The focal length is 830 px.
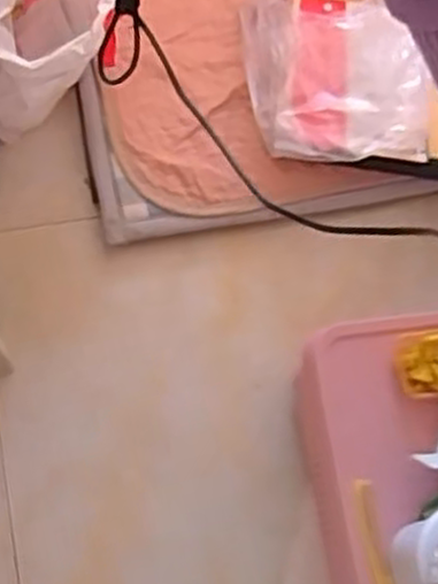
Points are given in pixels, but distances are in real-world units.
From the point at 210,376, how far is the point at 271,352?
0.286 feet

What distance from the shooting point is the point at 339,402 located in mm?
946

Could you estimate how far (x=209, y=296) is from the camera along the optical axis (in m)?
1.141

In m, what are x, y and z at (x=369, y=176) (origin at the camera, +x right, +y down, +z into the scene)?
(0.213, -0.167, 1.245)

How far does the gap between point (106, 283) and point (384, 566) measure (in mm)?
504

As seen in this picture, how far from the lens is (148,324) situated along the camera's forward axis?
1130 mm

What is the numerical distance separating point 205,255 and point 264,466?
0.293 meters

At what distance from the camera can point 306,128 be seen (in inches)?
43.70

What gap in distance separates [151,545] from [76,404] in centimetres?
20.6

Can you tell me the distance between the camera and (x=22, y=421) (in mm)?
1077

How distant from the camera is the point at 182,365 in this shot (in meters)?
1.121

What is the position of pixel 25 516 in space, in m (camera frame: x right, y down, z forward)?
(-0.247, 0.287, 1.035)

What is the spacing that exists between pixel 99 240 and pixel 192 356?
20.9cm

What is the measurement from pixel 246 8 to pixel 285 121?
0.777 feet

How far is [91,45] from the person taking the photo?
3.417 feet

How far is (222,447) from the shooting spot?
1.093 meters

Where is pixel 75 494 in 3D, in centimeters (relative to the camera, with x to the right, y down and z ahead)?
(-18.7, 26.3, 105.9)

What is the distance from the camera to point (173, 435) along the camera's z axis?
1096 millimetres
